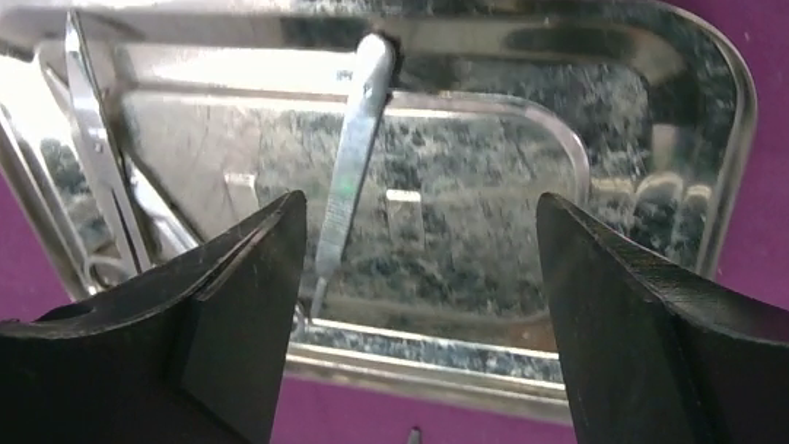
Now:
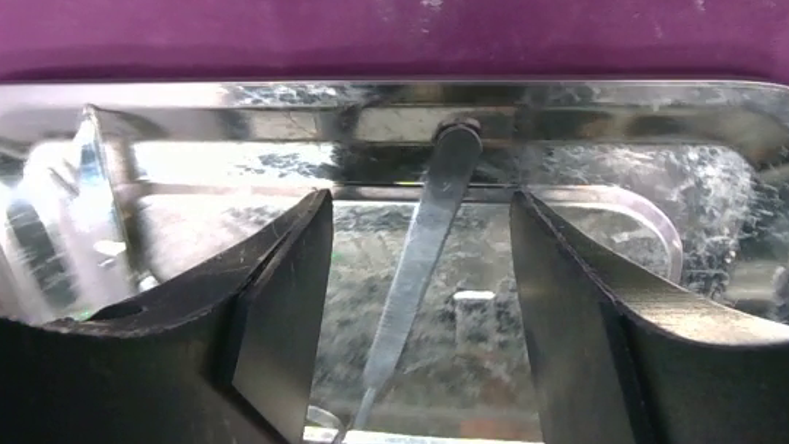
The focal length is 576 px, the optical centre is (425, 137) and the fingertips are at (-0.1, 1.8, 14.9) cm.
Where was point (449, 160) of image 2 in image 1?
[370, 68]
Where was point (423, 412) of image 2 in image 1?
[370, 303]
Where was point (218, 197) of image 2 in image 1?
[183, 95]
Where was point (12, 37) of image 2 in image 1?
out of view
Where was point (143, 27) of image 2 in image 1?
out of view
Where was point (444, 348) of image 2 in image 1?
[381, 244]
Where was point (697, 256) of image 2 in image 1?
[604, 170]
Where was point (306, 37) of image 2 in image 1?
out of view
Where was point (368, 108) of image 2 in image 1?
[298, 19]
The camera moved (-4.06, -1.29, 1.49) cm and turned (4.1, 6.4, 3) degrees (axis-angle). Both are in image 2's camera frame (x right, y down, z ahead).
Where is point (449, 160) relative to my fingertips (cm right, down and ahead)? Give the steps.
Match in image 1: (370, 68)
Lens distortion: small
Corrected for the turn = (370, 68) rotated by (-4.1, -6.4, -3) degrees = (302, 113)
Shift in x = 302 - 449 = -147 px
Pixels from centre = 302 - 425 = -123 px
Depth = (focal length * move right - pixels from centre * move ahead) / shift = (576 * (-4.06) - (-123) * 1.49) / (-147) = (-2338.56 - (-183.27)) / (-147) = -2155.29 / (-147) = 14.7 cm
Right of the camera = (x - centre x) * depth / focal length = (449 - 425) * 14.7 / 576 = 0.6 cm
Down from the camera = (y - centre y) * depth / focal length = (160 - 137) * 14.7 / 576 = 0.6 cm
Offset = (right, down, depth) - fingertips = (0.6, 0.6, 14.7) - (-0.1, 1.8, 14.9) = (0.7, -1.2, -0.2) cm
Would the fingertips close on that exact spot? maybe
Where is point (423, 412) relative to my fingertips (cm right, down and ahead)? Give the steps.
Match in image 1: (370, 303)
Lens distortion: small
Corrected for the turn = (370, 303) rotated by (-4.1, -6.4, -3) degrees = (312, 356)
Shift in x = 312 - 423 = -111 px
Pixels from centre = 312 - 425 = -113 px
Depth = (focal length * move right - pixels from centre * move ahead) / shift = (576 * (-4.06) - (-113) * 1.49) / (-111) = (-2338.56 - (-168.37)) / (-111) = -2170.19 / (-111) = 19.6 cm
Right of the camera = (x - centre x) * depth / focal length = (423 - 425) * 19.6 / 576 = -0.1 cm
Down from the camera = (y - centre y) * depth / focal length = (412 - 137) * 19.6 / 576 = 9.4 cm
Offset = (right, down, depth) - fingertips = (-0.1, 9.4, 19.6) - (-0.1, 1.8, 14.9) = (0.0, 7.6, 4.7) cm
Would the fingertips close on that exact spot? no
